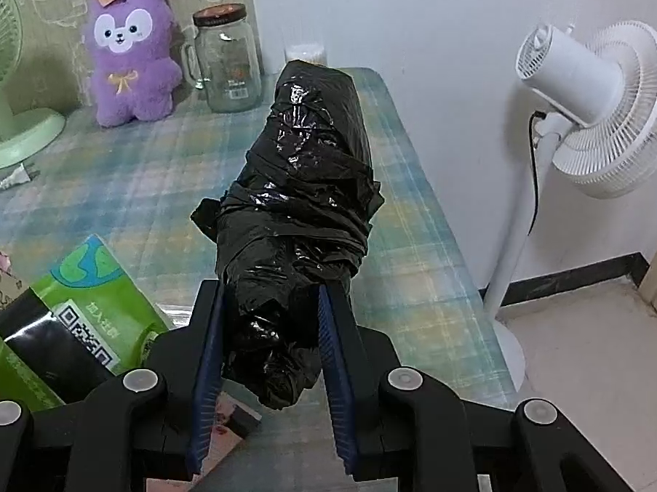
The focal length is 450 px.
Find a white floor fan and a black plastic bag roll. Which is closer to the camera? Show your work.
White floor fan: at (600, 111), depth: about 51.4 cm
Black plastic bag roll: at (303, 206), depth: about 12.8 cm
Compare the depths: 12.8 < 51.4
Closer to the camera: black plastic bag roll
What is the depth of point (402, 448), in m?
0.064
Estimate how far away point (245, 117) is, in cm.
59.9
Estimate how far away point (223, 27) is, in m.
0.554
